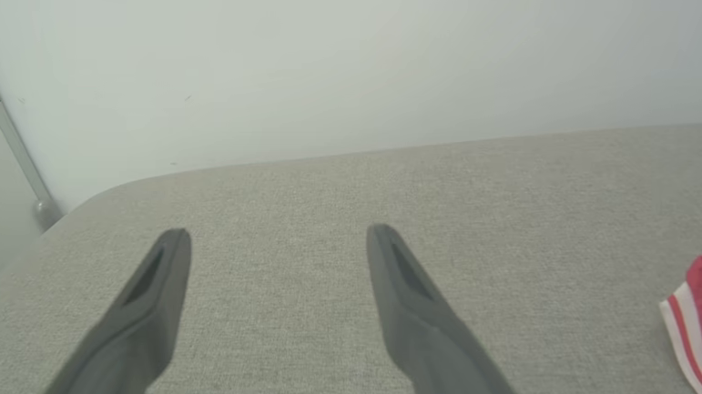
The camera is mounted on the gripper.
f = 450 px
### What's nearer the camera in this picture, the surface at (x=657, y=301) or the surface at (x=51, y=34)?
The surface at (x=657, y=301).

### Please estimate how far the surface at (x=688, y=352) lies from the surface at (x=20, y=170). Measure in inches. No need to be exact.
38 inches.

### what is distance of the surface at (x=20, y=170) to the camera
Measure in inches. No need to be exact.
30 inches.

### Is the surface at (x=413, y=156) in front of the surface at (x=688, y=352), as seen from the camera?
No.

